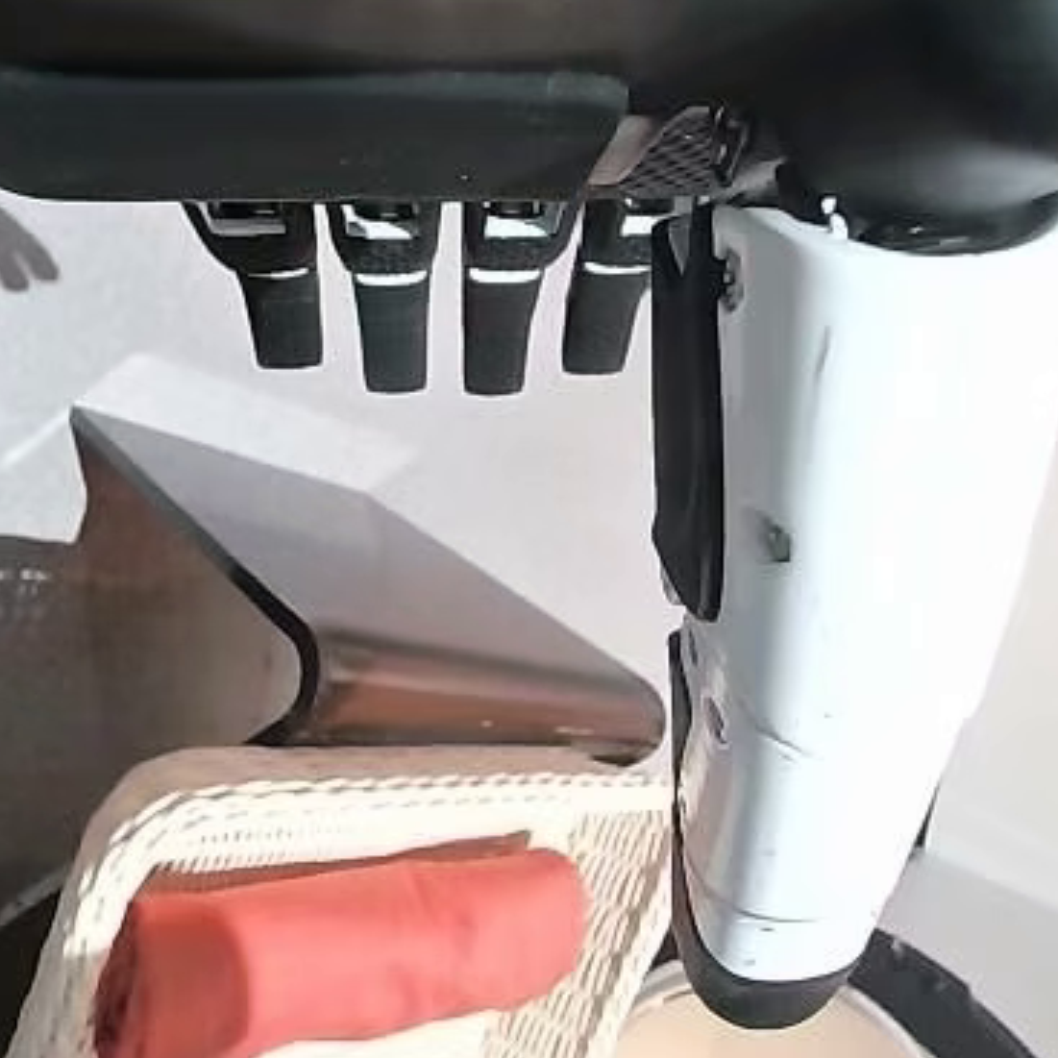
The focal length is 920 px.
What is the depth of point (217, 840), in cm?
31.3
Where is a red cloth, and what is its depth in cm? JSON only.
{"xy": [364, 952], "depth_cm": 35.2}
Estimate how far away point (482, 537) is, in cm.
88.3
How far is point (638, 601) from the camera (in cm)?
105.6
